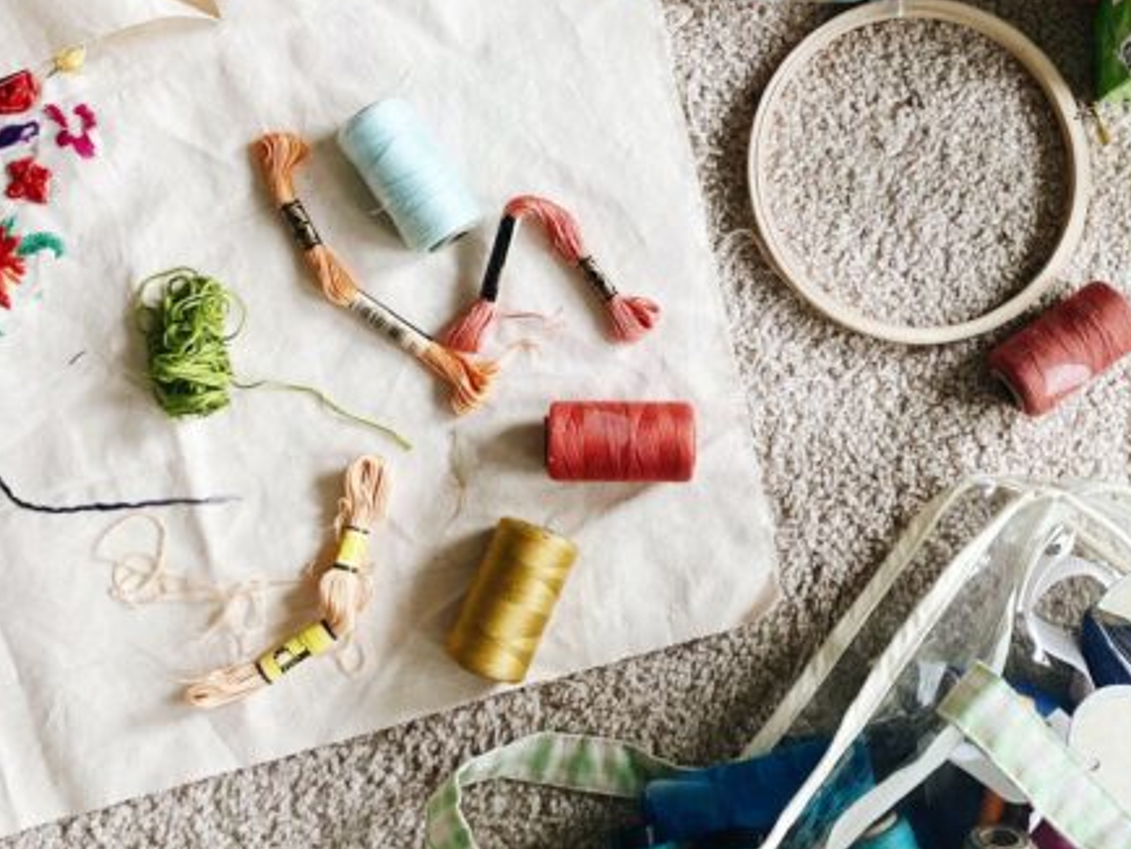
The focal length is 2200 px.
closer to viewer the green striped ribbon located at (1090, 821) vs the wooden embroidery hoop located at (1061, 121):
green striped ribbon
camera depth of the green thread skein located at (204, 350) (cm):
95.3
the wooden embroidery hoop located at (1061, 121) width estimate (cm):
15.8
